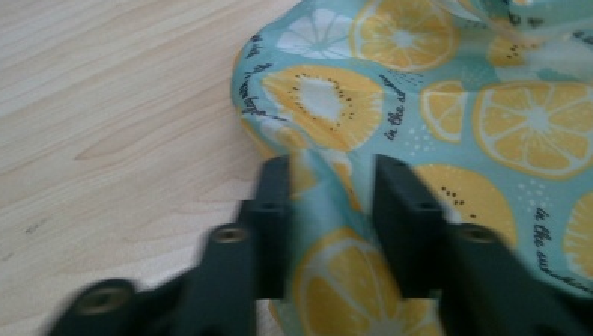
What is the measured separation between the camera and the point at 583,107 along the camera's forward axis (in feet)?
0.494

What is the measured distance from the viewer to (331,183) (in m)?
0.098

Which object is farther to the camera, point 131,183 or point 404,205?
point 131,183

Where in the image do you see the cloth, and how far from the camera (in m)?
(325, 210), 0.091 m

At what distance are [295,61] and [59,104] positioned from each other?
0.142 metres

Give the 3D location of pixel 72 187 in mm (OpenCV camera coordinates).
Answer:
(-118, 10, 173)

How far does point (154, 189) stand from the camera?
17.2 centimetres

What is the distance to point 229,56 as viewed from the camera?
201 mm

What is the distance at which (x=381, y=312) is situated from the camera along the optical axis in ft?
0.265

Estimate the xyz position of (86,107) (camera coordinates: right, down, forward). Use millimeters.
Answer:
(-122, -35, 189)

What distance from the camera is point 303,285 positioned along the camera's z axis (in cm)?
8.2

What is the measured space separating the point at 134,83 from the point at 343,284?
0.176 metres

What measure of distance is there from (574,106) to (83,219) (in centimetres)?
24.7

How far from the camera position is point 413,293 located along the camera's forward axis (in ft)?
0.251

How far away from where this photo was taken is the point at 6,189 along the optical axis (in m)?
0.173

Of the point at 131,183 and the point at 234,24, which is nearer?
the point at 131,183

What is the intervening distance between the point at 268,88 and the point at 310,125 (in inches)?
1.14

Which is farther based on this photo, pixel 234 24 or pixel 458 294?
pixel 234 24
